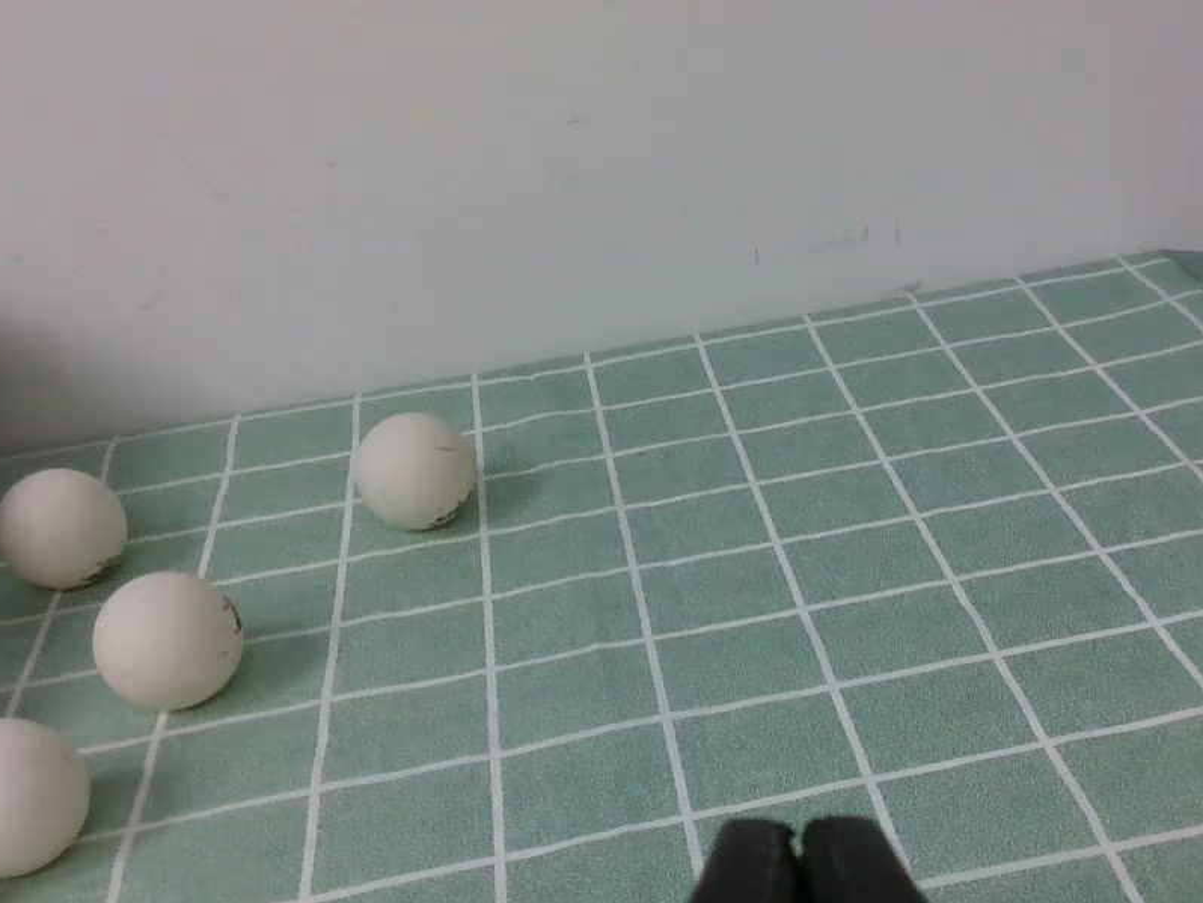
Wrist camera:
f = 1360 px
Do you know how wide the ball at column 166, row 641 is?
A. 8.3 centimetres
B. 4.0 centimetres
B

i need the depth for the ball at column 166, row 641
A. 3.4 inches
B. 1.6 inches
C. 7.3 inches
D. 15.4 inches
D

